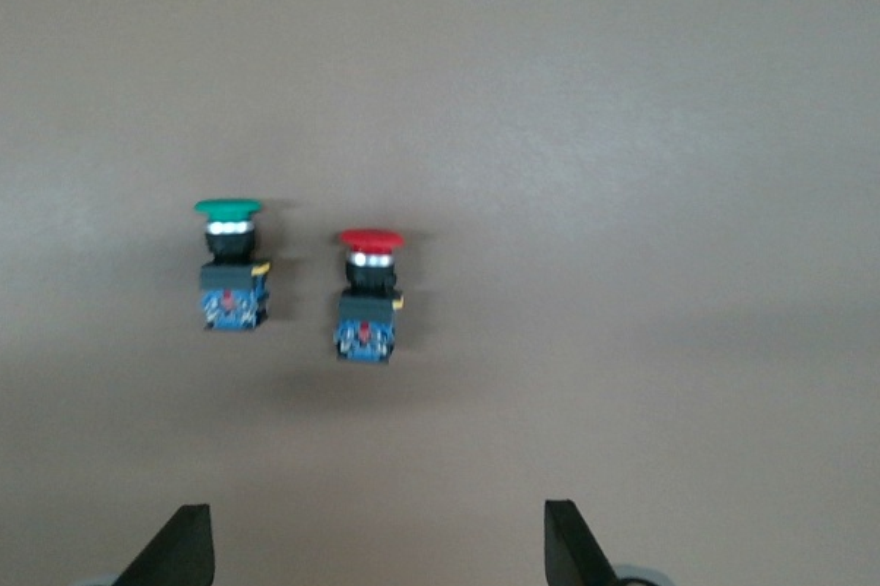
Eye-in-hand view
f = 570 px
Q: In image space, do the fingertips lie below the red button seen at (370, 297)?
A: Yes.
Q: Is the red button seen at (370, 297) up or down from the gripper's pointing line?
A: In the gripper's own frame, the vertical direction toward the red button seen at (370, 297) is up.
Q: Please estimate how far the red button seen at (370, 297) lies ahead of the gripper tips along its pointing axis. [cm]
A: The red button seen at (370, 297) is 18.4 cm ahead.
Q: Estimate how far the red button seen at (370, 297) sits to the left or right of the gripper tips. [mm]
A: 15 mm to the left to line up with the red button seen at (370, 297).
